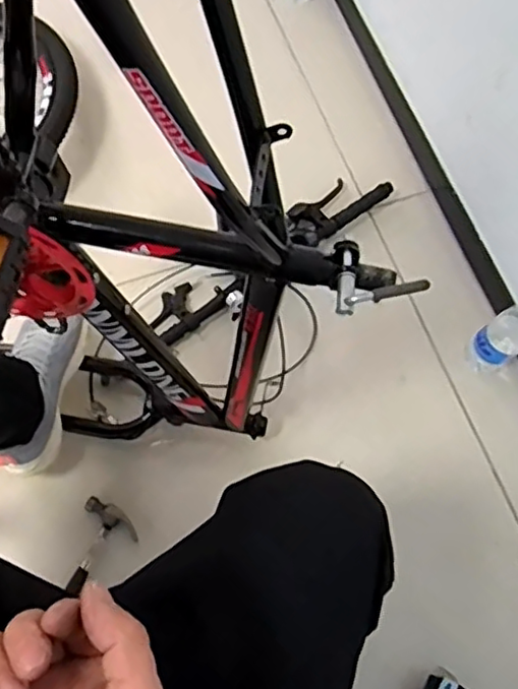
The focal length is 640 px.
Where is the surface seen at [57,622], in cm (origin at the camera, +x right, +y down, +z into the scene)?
(-9.6, 13.3, 29.4)

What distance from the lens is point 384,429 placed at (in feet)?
3.508

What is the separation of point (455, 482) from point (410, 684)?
310 millimetres

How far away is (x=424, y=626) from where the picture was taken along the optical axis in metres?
0.950

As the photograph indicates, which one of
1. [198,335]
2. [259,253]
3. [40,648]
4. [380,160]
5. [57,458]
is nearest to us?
[40,648]

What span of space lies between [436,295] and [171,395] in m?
0.511

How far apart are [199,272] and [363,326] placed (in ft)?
0.944

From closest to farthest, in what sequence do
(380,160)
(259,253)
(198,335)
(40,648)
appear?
(40,648) → (259,253) → (198,335) → (380,160)

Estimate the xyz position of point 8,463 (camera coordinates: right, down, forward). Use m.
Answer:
(-0.344, 0.165, 0.850)

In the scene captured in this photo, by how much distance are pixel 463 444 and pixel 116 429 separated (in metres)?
0.555

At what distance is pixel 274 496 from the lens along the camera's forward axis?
51.1 cm

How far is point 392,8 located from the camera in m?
1.112

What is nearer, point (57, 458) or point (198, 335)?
point (57, 458)

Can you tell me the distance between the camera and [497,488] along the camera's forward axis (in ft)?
3.408

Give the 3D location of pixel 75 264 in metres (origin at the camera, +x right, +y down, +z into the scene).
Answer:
(-0.147, -0.064, 0.508)

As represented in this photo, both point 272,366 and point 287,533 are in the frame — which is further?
point 272,366

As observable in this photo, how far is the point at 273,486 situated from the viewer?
0.515 meters

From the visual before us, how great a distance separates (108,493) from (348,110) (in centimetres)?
83.8

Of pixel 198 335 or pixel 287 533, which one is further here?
pixel 198 335

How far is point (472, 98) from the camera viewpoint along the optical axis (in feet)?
3.314

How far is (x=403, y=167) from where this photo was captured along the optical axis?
122.0 cm

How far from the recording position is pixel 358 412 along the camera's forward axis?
42.14 inches

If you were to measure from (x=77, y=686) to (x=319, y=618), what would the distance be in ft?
0.697
